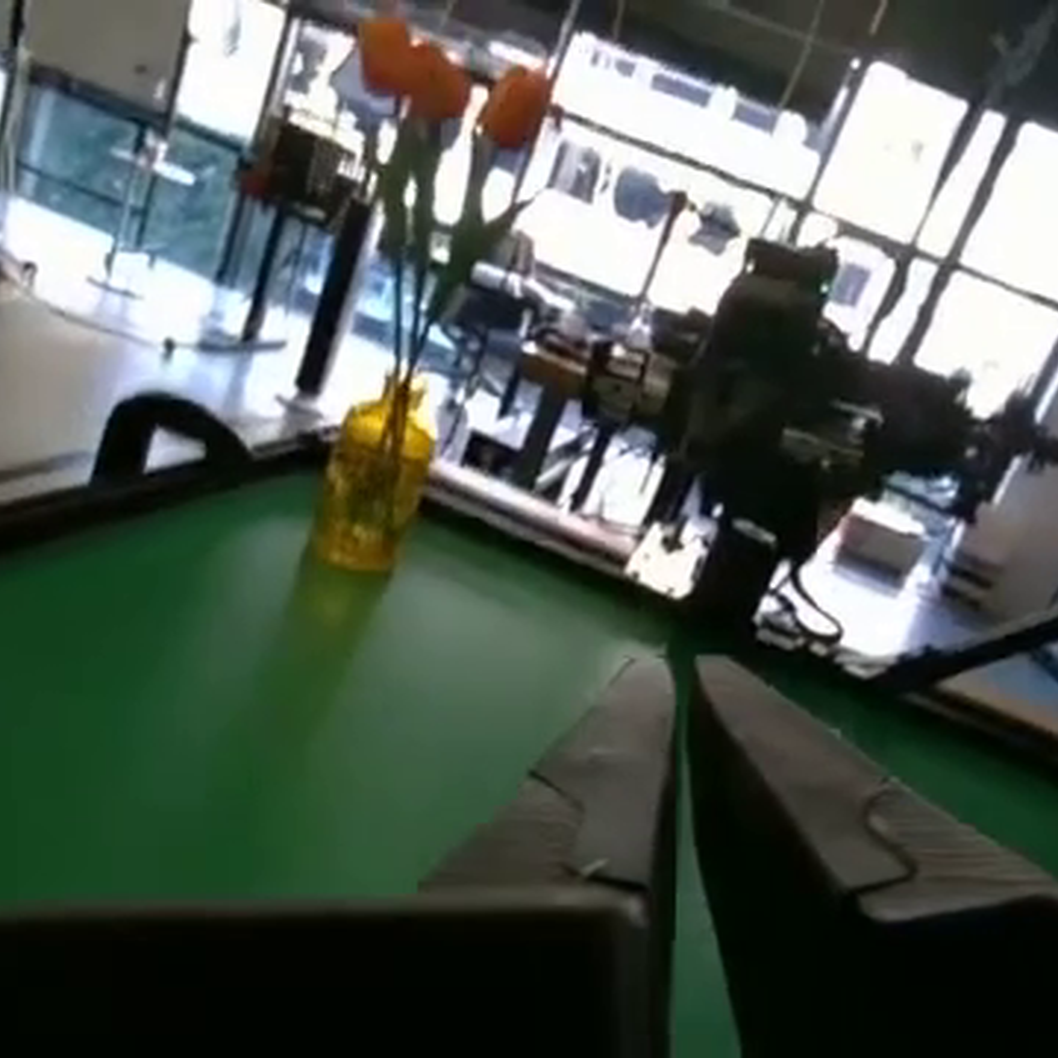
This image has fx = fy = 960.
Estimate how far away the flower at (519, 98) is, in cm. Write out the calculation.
Physical size: about 4.2 cm
Edges: (496, 146), (533, 72)
Size in pixels = sqrt((533 - 496)^2 + (146 - 72)^2) = 83 px
Depth = focal length * physical size / size in pixels = 960 * 4.2 / 83 = 48.6 cm
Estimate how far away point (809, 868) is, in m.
0.063
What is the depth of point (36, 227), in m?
4.476
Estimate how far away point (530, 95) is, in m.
0.501
